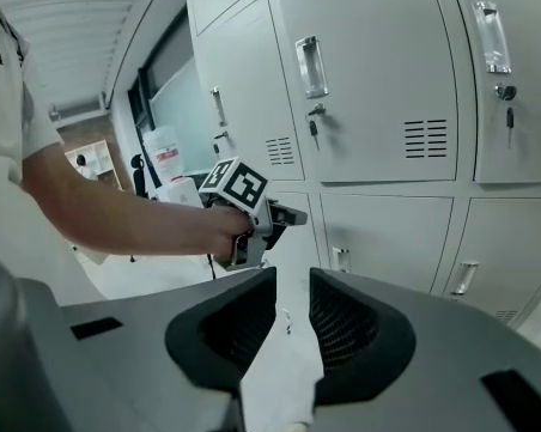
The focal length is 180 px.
more distant of the spot at (443, 192) / the spot at (263, 316) ... The spot at (443, 192)
closest to lens, the spot at (345, 320) or the spot at (287, 291) ... The spot at (345, 320)
the spot at (298, 227) observed depth ... 47 centimeters
camera-to-spot at (232, 18) distance ... 26 centimeters
the spot at (298, 227) / the spot at (327, 338) distance ... 38 centimeters
